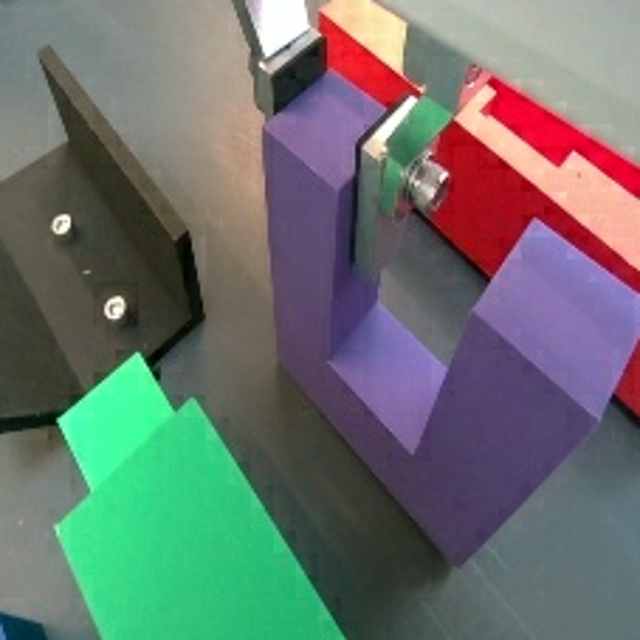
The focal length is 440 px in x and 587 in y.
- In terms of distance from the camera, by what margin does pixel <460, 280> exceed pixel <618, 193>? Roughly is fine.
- 4 centimetres
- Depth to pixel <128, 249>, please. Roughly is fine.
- 22 centimetres
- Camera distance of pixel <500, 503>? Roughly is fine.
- 14 centimetres
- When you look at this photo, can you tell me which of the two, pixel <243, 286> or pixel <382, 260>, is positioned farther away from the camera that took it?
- pixel <243, 286>
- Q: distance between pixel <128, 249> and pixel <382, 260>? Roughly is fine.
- 14 centimetres
